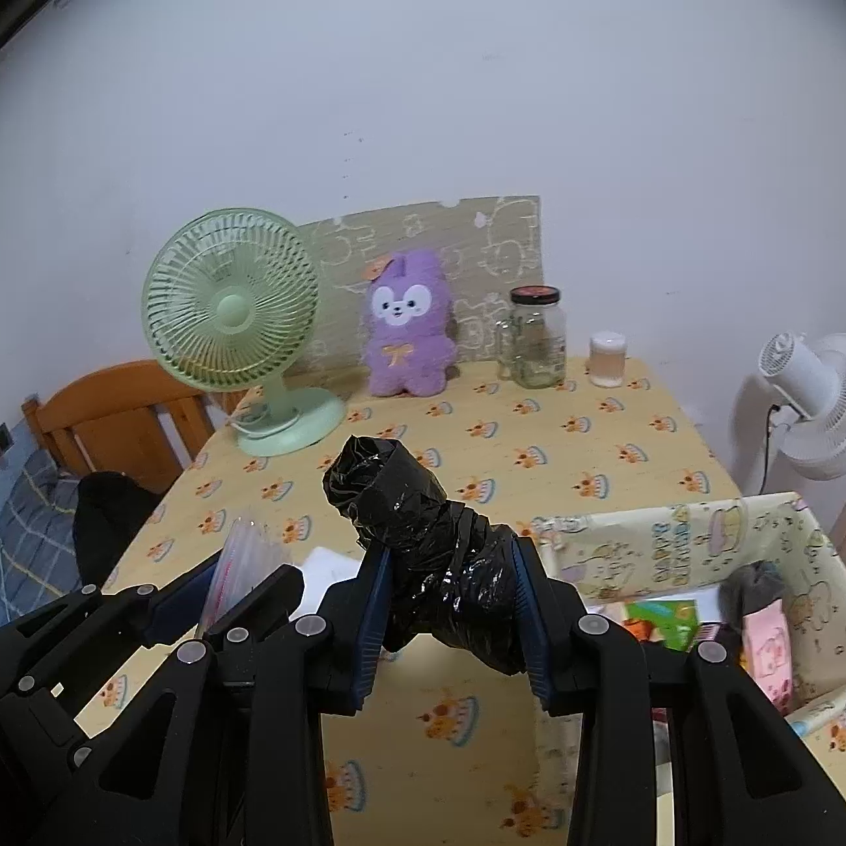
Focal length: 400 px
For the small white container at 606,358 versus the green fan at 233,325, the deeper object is the small white container.
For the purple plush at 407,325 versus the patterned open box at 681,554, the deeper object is the purple plush.
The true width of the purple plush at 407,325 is 122 mm.
